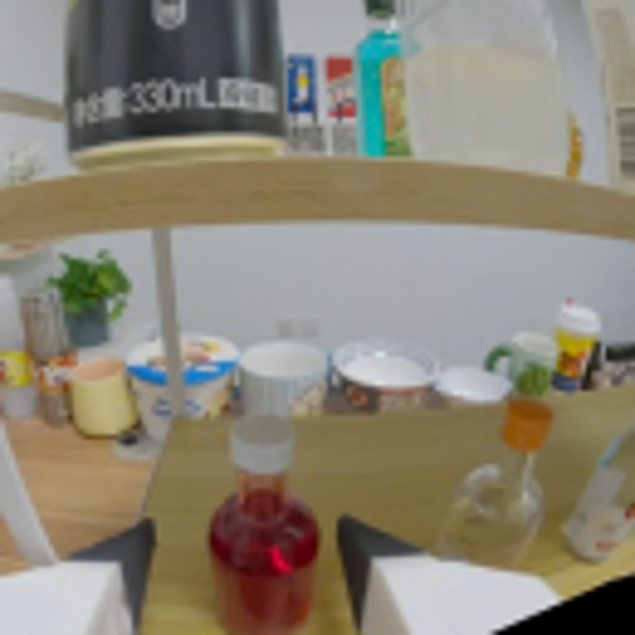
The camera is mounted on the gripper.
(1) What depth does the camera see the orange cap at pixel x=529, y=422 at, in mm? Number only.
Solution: 122
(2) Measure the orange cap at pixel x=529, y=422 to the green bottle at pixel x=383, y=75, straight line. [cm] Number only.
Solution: 16.5
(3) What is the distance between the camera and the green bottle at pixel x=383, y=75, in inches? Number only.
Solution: 7.2
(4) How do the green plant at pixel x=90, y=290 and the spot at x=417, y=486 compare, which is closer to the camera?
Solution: spot at x=417, y=486
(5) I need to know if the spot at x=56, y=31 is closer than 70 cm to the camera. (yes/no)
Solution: no
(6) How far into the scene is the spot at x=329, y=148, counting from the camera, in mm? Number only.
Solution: 1789
